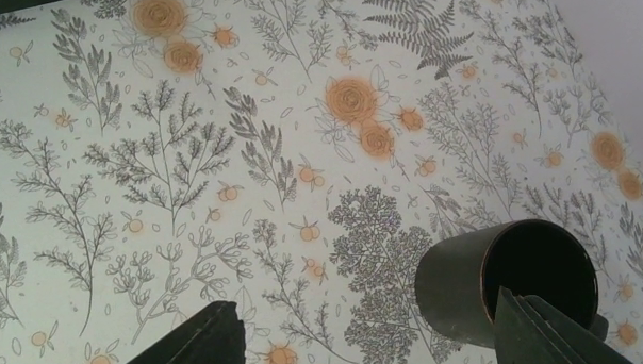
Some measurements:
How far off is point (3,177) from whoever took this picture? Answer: 34 centimetres
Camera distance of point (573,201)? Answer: 41 centimetres
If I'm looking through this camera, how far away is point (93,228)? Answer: 34 centimetres
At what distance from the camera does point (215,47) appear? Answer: 39 centimetres
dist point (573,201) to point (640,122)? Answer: 11 centimetres
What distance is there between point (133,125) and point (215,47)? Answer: 9 centimetres
